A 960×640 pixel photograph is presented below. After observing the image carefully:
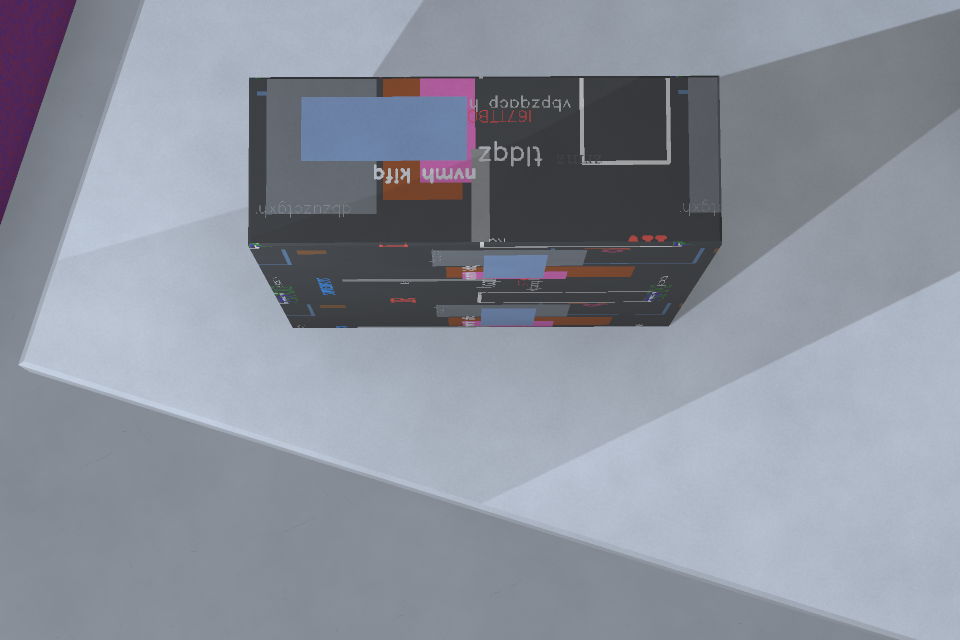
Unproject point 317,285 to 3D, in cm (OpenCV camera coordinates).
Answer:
(-5.7, -1.2, 89.2)

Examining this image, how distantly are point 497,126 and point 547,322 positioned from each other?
0.665 ft

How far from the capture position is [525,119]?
0.807 meters

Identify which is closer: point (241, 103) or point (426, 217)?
point (426, 217)

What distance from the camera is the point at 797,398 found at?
1011 mm

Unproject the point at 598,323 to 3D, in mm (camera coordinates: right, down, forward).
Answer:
(46, 1, 1003)

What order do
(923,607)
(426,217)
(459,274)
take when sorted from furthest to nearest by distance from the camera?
(923,607), (459,274), (426,217)

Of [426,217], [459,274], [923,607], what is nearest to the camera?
[426,217]

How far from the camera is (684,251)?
0.819 m

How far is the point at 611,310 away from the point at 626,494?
0.275 ft

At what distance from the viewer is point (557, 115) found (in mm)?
808

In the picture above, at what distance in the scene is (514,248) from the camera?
811mm

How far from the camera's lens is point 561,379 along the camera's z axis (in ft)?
3.318

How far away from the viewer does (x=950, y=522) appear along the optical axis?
3.298 ft

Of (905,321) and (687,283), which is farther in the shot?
(905,321)

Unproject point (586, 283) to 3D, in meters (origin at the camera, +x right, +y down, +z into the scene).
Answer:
(0.037, -0.013, 0.891)

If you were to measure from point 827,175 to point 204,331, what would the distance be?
0.255 metres

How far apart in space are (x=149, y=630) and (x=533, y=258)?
1.083m

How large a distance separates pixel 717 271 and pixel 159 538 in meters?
0.925

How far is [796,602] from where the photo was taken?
39.41 inches

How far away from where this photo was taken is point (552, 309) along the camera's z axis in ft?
3.149

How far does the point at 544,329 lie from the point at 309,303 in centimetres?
11.6
